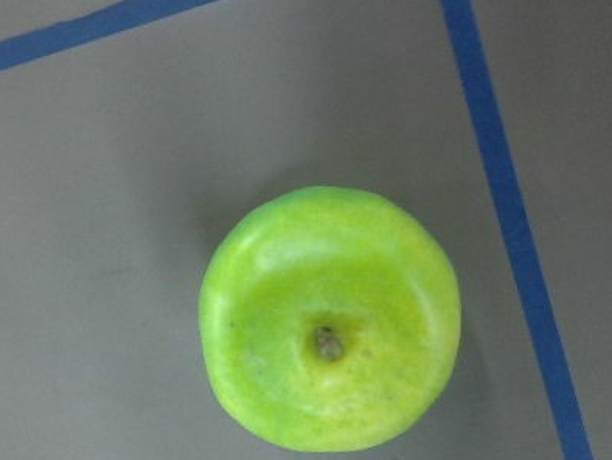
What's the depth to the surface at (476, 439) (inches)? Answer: Looks like 10.4 inches.
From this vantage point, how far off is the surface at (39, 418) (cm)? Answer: Somewhere near 26.7 centimeters.
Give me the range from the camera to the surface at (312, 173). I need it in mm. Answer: The camera is 256 millimeters from the surface at (312, 173).
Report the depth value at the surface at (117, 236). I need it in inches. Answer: Around 10.2 inches.
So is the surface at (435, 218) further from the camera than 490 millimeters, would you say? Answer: No
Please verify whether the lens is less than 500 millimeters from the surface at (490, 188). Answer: Yes
